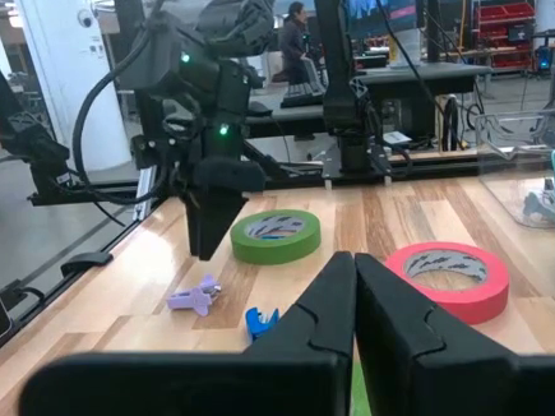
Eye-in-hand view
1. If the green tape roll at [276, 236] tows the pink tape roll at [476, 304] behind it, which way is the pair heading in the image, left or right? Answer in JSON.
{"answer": "left"}
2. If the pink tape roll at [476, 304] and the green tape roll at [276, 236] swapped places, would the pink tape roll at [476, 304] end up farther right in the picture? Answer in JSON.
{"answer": "no"}
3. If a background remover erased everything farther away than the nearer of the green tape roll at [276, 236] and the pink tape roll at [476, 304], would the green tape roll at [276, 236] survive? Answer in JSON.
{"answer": "no"}
